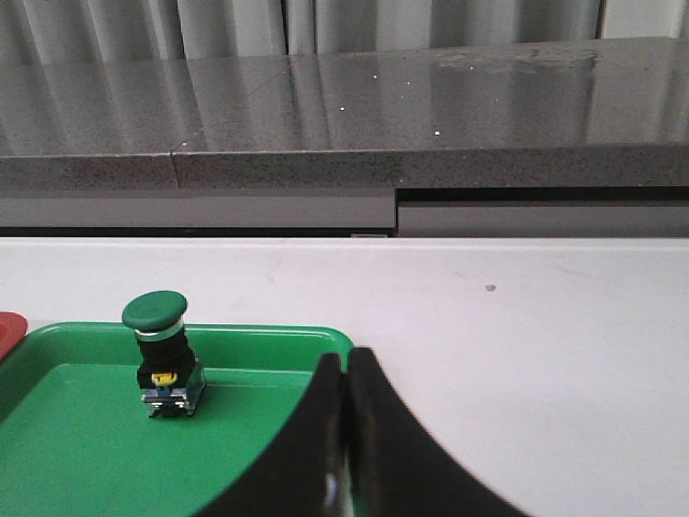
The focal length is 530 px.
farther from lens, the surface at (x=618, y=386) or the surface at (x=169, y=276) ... The surface at (x=169, y=276).
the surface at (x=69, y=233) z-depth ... 24.1 inches.
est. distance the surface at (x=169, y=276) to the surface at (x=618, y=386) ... 15.4 inches.
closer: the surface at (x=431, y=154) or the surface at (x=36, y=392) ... The surface at (x=36, y=392).
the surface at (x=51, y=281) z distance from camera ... 20.6 inches.
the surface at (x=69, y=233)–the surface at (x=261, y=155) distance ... 10.3 inches.
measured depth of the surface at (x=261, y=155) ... 20.5 inches.
